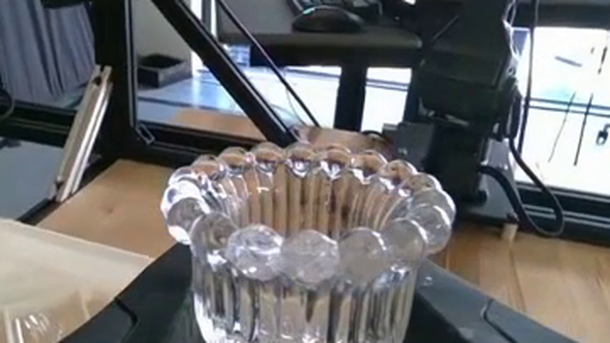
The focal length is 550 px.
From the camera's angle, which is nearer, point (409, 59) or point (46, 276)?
point (46, 276)

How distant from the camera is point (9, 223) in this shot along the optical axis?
0.20 m

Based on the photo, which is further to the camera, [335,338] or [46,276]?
[46,276]

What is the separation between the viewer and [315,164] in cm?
9.9

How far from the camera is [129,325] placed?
0.07 meters

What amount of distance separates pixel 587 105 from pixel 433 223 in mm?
3639

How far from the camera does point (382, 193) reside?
94mm

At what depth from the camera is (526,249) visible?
1.706 ft

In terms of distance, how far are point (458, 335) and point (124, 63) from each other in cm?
55.0

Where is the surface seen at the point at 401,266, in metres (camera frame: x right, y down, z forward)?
(0.012, 0.012, 0.075)

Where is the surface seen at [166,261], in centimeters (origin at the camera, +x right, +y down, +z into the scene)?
(-2.2, 1.4, 8.6)

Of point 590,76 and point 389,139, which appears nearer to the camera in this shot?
point 389,139

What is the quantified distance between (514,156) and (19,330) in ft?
1.58

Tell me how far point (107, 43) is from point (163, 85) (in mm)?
2793

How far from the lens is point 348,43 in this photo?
95.6 centimetres

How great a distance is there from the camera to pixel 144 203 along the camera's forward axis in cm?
52.5

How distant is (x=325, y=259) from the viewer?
7.2 cm

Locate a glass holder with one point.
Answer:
(306,274)
